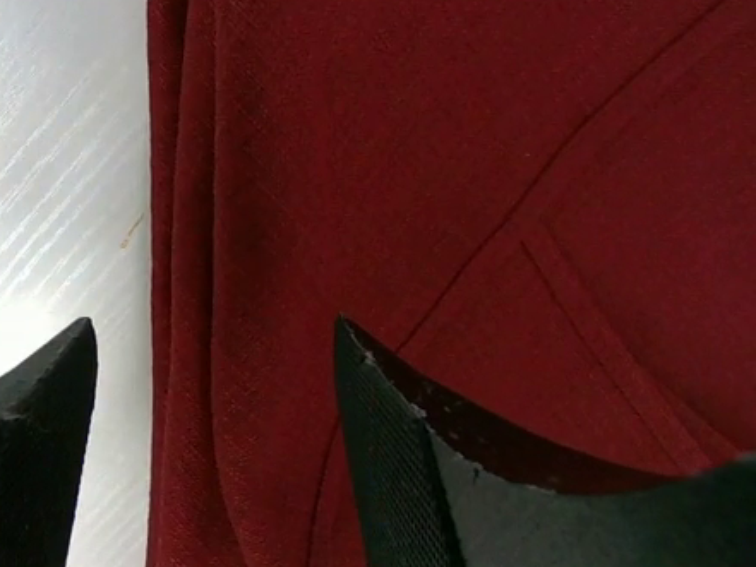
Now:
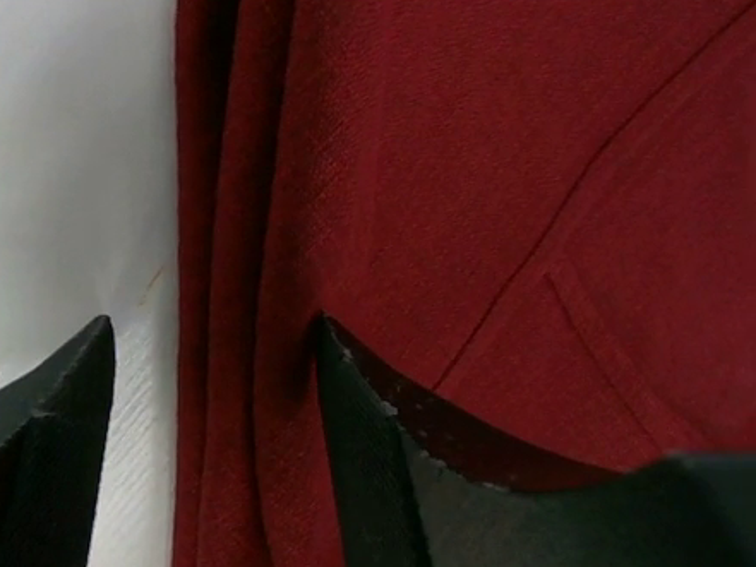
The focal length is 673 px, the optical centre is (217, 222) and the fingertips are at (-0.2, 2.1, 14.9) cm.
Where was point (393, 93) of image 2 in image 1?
[336, 69]
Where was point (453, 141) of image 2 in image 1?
[409, 117]
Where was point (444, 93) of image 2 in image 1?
[395, 69]
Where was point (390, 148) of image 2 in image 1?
[340, 121]
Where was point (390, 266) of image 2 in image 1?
[351, 232]
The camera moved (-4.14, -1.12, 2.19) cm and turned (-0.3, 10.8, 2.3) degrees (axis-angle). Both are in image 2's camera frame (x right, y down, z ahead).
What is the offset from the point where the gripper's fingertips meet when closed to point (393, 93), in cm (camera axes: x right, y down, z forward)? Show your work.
Match in image 1: (336, 69)
Lens distortion: small
Corrected for the turn = (336, 69) rotated by (0.3, -10.8, -2.3) degrees = (202, 65)
Shift in x = 202 - 393 = -191 px
Pixels from centre = 202 - 217 = -15 px
Depth = (focal length * move right - pixels from centre * move ahead) / shift = (673 * (-4.14) - (-15) * 2.19) / (-191) = (-2786.22 - (-32.85)) / (-191) = -2753.37 / (-191) = 14.4 cm
Right of the camera = (x - centre x) * depth / focal length = (393 - 217) * 14.4 / 673 = 3.8 cm
Down from the camera = (y - centre y) * depth / focal length = (93 - 222) * 14.4 / 673 = -2.8 cm
From the fingertips = (right, down, depth) - fingertips = (3.8, -2.8, 14.4) - (-0.2, 2.1, 14.9) = (4.0, -4.9, -0.5) cm
If I closed now, would that point be between the fingertips? no
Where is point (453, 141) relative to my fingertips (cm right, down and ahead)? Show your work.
Match in image 1: (409, 117)
Lens distortion: small
Corrected for the turn = (409, 117) rotated by (0.3, -10.8, -2.3) degrees = (273, 112)
Shift in x = 273 - 453 = -180 px
Pixels from centre = 273 - 217 = 56 px
Depth = (focal length * move right - pixels from centre * move ahead) / shift = (673 * (-4.14) - 56 * 2.19) / (-180) = (-2786.22 - 122.64) / (-180) = -2908.86 / (-180) = 16.2 cm
Right of the camera = (x - centre x) * depth / focal length = (453 - 217) * 16.2 / 673 = 5.7 cm
Down from the camera = (y - centre y) * depth / focal length = (141 - 222) * 16.2 / 673 = -1.9 cm
From the fingertips = (right, down, depth) - fingertips = (5.7, -1.9, 16.2) - (-0.2, 2.1, 14.9) = (5.9, -4.0, 1.3) cm
If I closed now, would that point be between the fingertips? no
